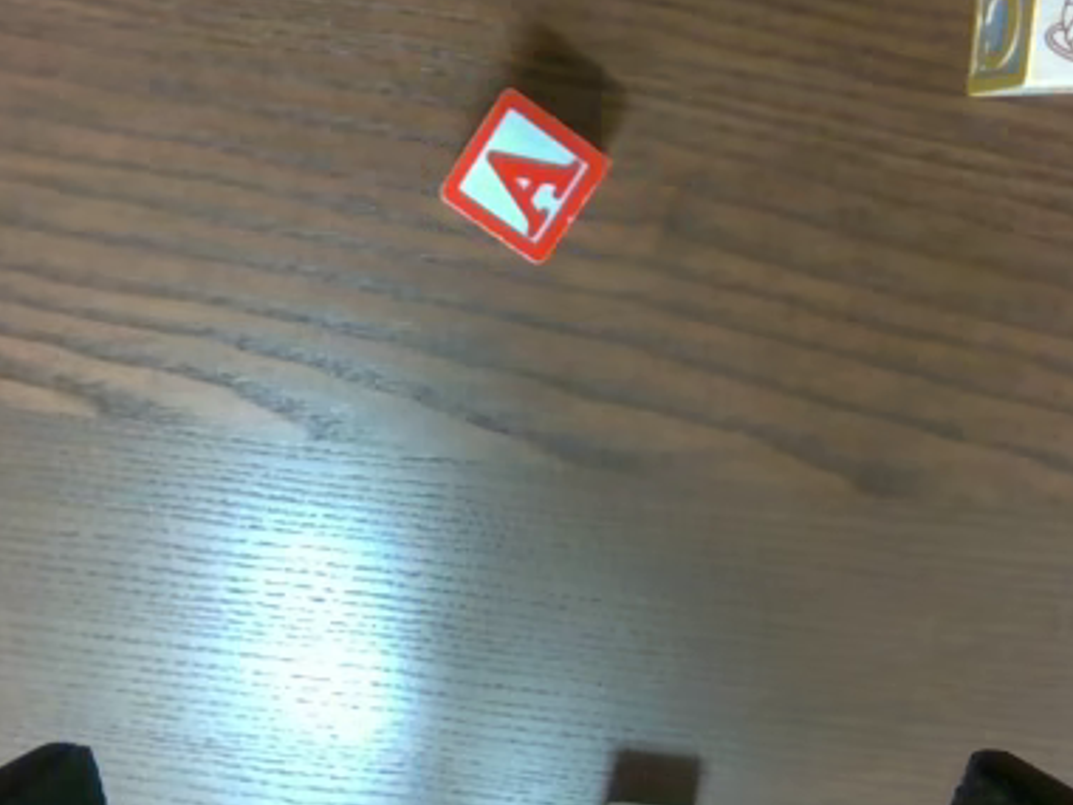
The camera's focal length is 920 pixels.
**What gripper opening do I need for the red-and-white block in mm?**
29 mm.

